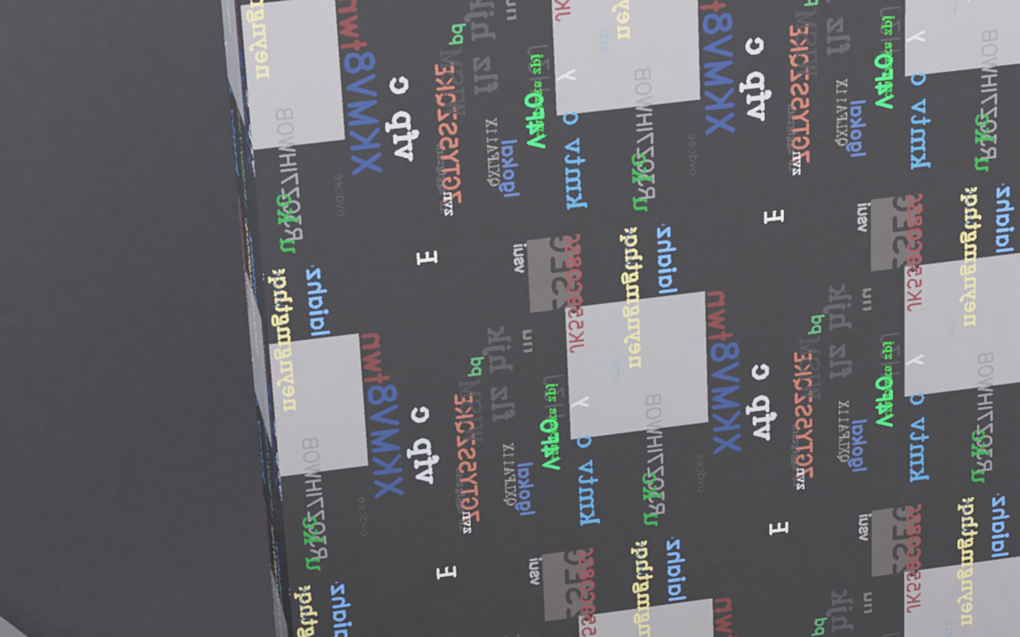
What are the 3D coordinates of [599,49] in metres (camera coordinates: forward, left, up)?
(0.776, -0.021, 0.062)

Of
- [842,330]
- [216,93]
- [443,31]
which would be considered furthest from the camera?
[216,93]

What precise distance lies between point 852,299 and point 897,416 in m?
0.035

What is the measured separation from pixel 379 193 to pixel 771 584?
14.8 centimetres

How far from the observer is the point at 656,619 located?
0.840m

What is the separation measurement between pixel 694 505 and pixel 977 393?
0.075 metres

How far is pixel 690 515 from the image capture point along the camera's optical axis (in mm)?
830

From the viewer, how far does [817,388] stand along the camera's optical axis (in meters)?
0.822

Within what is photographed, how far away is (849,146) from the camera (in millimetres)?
798

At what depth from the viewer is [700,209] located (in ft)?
2.615

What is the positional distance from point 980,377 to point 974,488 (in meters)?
0.030

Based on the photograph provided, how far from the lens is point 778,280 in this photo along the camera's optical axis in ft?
2.652

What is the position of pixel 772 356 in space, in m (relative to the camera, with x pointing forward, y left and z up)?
(0.816, -0.063, -0.009)

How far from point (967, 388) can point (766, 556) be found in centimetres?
6.5

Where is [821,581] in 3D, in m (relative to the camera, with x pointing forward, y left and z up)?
(0.844, -0.078, -0.066)

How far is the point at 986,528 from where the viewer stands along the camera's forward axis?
33.36 inches

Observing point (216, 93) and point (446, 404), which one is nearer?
point (446, 404)

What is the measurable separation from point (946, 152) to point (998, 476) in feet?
0.294

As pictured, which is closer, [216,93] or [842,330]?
[842,330]

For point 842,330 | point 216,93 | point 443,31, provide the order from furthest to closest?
point 216,93
point 842,330
point 443,31

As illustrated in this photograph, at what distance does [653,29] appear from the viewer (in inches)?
30.57

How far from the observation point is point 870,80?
31.19 inches
